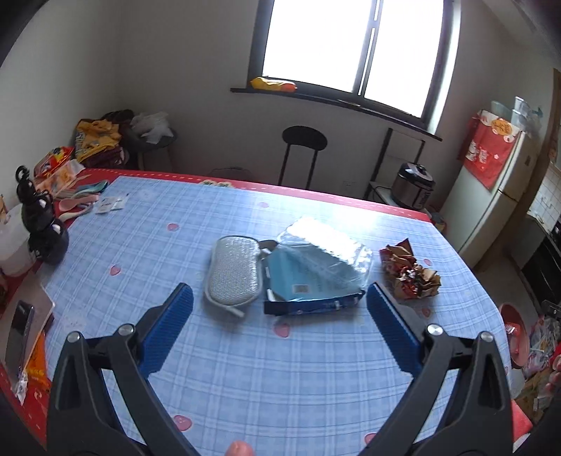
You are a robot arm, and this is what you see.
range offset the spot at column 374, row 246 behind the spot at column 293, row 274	12.3cm
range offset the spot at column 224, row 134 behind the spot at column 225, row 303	89.9cm
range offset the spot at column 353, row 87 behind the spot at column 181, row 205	70.1cm
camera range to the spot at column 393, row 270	36.8cm
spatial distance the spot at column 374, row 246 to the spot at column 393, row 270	12.1cm
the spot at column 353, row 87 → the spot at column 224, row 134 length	93.2cm
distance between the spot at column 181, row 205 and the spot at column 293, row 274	33.1cm
